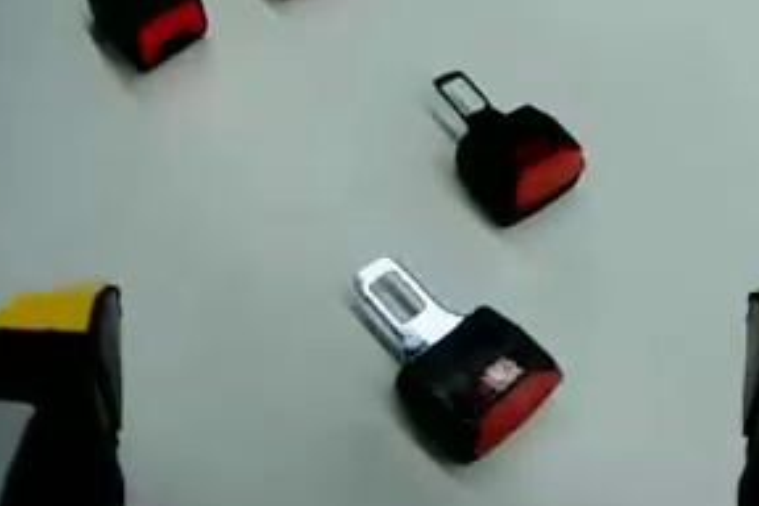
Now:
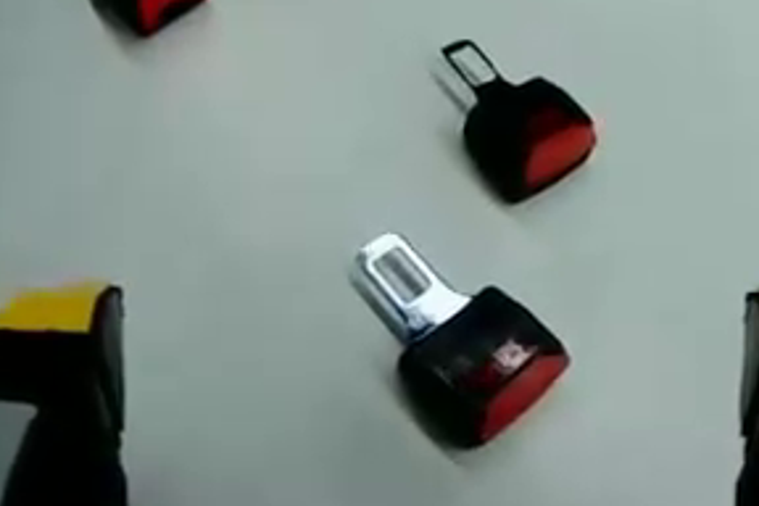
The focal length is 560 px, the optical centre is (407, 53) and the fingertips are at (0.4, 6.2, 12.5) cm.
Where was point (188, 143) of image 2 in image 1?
[188, 173]
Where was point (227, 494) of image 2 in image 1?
out of view
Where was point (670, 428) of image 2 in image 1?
[664, 447]
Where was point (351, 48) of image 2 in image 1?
[346, 81]
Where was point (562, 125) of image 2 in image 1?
[551, 150]
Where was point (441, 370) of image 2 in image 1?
[438, 388]
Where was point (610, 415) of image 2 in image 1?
[604, 432]
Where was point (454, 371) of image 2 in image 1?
[450, 389]
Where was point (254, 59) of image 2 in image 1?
[251, 92]
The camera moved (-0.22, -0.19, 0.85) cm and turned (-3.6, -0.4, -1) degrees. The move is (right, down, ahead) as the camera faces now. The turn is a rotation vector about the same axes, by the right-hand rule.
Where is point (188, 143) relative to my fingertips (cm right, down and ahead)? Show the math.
Match in image 1: (188, 173)
Lens distortion: too large to triangulate
Estimated depth ≈ 23.8 cm
Right of the camera ≈ -9.9 cm
Down from the camera ≈ 4.1 cm
Offset = (right, down, depth) − fingertips = (-9.9, 4.1, 23.8) − (0.4, 6.2, 12.5) = (-10.3, -2.1, 11.3) cm
Between the fingers? no
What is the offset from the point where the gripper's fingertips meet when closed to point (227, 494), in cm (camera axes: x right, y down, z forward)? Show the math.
Match in image 1: out of view, so can't triangulate
Estimated depth ≈ 14.2 cm
Right of the camera ≈ -6.2 cm
Down from the camera ≈ 15.3 cm
Offset = (right, down, depth) − fingertips = (-6.2, 15.3, 14.2) − (0.4, 6.2, 12.5) = (-6.6, 9.1, 1.7) cm
Between the fingers? no
